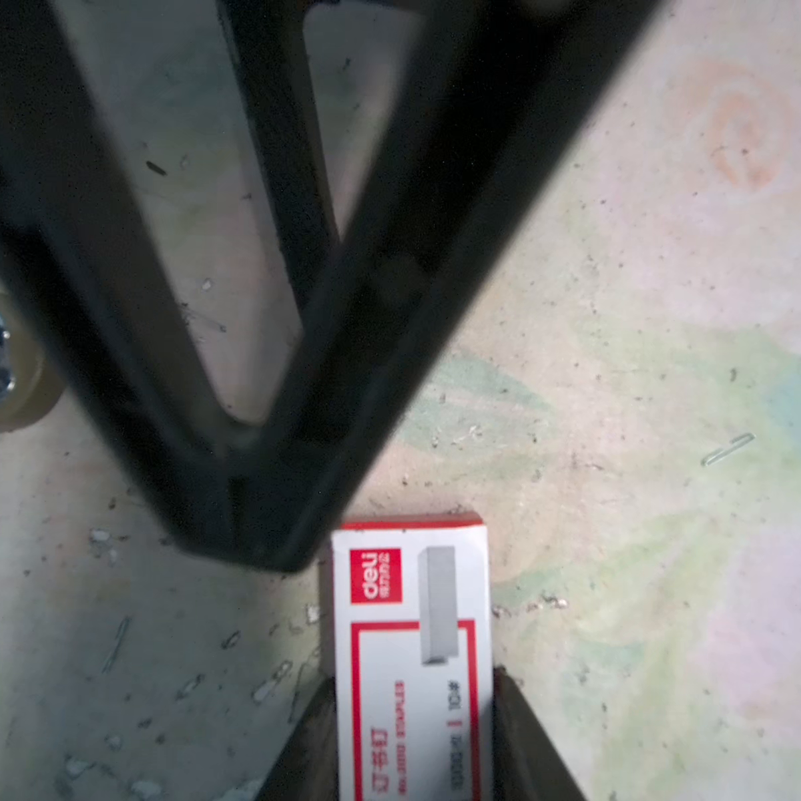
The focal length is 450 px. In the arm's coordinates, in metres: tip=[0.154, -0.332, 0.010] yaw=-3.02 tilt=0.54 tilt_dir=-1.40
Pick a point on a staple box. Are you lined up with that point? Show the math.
Staple box: at (408, 625)
Going straight down, the gripper lands at: (409, 697)
Error right in the image ~ 0.000 m
Error up in the image ~ 0.016 m
Image right, in the arm's axes = (cos(yaw), sin(yaw)) = (cos(-3.02), sin(-3.02)) = (-0.993, -0.121)
Image up, in the arm's axes = (-sin(yaw), cos(yaw)) = (0.121, -0.993)
Move = error right * image right + error up * image up = 0.000 * (-0.993, -0.121) + 0.016 * (0.121, -0.993) = (0.002, -0.016) m
Target = tip + move = (0.154, -0.332) + (0.002, -0.016) = (0.156, -0.348) m
Distance to move = sqrt(0.002**2 + (-0.016)**2) = 0.016 m
Lined up (within 0.02 m)? 0.016 < 0.02, so yes
